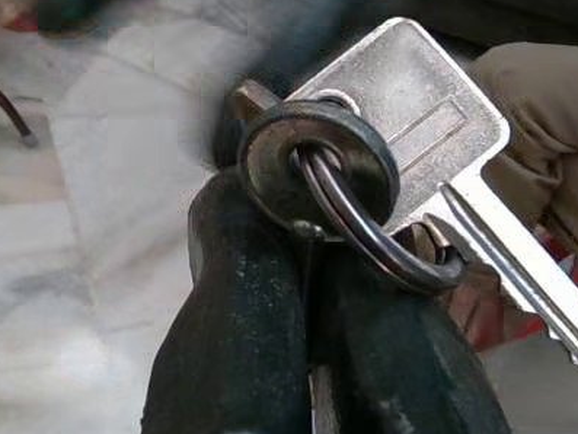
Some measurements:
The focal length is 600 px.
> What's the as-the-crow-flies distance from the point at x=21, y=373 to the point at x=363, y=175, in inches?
39.0 inches
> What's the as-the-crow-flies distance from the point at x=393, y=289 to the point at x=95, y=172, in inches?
46.6 inches
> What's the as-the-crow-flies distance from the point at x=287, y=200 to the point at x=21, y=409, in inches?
37.9 inches
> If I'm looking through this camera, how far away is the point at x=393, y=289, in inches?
2.9 inches
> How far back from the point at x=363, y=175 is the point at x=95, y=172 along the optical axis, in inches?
43.5 inches
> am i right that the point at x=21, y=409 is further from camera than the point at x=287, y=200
yep
